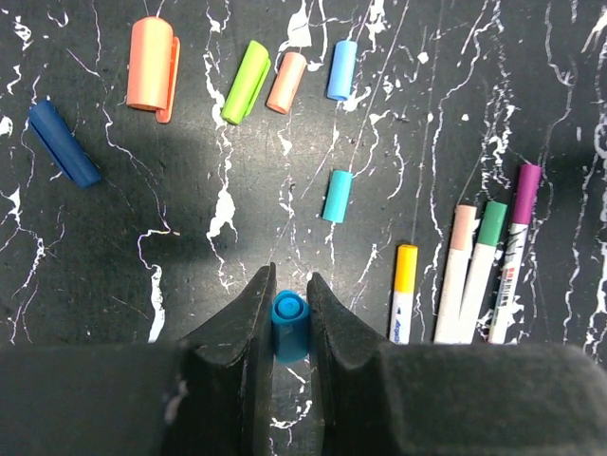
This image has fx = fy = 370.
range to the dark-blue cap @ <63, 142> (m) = 0.17
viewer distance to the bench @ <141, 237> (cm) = 20
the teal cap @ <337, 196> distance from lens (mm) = 219
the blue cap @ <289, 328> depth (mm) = 118
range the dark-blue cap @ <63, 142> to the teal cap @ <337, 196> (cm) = 14
